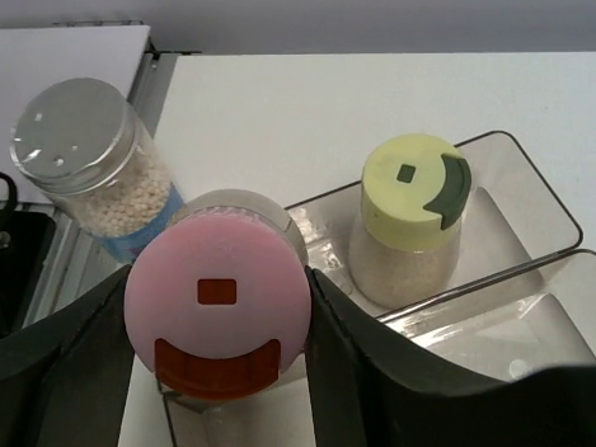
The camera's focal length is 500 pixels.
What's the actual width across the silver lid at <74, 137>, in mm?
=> About 55 mm across.
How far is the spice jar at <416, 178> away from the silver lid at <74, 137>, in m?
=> I'd say 0.153 m.
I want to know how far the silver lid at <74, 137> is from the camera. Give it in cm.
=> Approximately 22.1 cm.
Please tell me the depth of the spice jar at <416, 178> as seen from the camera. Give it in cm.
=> It's about 22.0 cm away.
